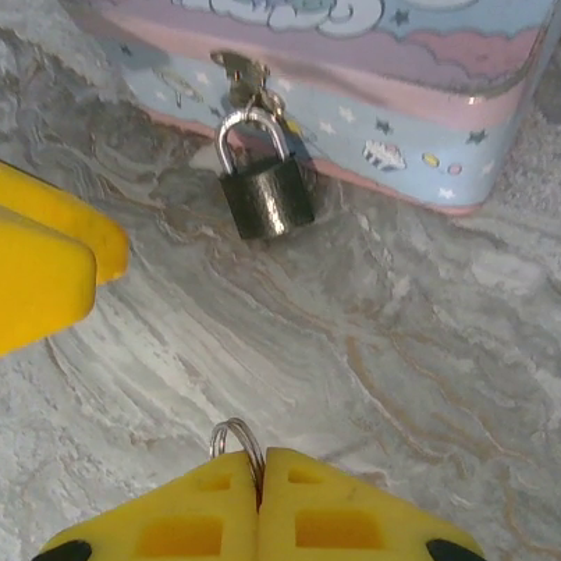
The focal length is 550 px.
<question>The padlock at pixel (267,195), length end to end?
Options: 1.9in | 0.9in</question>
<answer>1.9in</answer>
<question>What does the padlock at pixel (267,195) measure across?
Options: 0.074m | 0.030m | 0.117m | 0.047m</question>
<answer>0.030m</answer>
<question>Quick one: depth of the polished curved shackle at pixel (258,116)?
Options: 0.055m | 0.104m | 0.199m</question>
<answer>0.199m</answer>
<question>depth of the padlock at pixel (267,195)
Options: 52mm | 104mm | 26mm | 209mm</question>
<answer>209mm</answer>
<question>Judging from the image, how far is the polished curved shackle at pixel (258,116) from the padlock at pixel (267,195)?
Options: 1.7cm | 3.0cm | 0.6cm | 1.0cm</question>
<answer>3.0cm</answer>
